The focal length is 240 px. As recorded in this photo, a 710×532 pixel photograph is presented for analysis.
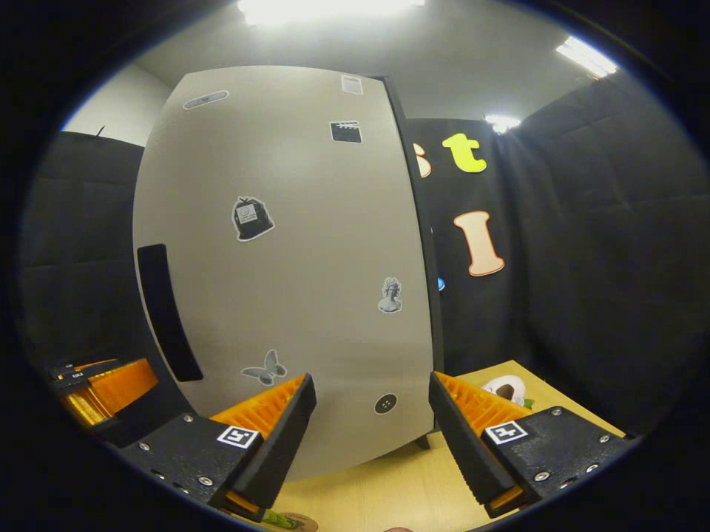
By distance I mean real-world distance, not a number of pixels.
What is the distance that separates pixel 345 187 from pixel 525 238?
0.915 metres

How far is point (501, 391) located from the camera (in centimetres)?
42.6

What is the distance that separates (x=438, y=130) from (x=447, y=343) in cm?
111.4

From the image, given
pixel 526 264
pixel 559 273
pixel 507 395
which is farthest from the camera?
pixel 526 264

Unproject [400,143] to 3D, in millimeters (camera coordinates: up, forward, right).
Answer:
(200, 293, 62)

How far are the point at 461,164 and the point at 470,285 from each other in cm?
61.7

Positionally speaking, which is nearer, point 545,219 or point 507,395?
point 507,395

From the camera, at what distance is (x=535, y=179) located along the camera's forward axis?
71.6cm

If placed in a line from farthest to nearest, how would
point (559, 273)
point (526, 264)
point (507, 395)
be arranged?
point (526, 264) → point (559, 273) → point (507, 395)

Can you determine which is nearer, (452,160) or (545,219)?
(545,219)

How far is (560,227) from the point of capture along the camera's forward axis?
629 millimetres

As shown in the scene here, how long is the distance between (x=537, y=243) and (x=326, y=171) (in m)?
0.927

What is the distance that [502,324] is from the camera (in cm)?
80.2

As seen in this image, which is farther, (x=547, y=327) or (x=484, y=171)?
(x=484, y=171)

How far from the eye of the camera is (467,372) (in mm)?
793

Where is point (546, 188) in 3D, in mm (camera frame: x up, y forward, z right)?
(366, 665, 760)

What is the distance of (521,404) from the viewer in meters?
0.372

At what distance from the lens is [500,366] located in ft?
2.215

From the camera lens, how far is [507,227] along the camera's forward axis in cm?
83.9

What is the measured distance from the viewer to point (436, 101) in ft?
3.162

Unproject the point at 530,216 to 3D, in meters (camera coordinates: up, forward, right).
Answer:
(0.245, 0.771, 0.730)

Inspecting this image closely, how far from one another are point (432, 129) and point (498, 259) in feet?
2.540

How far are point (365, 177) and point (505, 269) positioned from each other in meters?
0.830
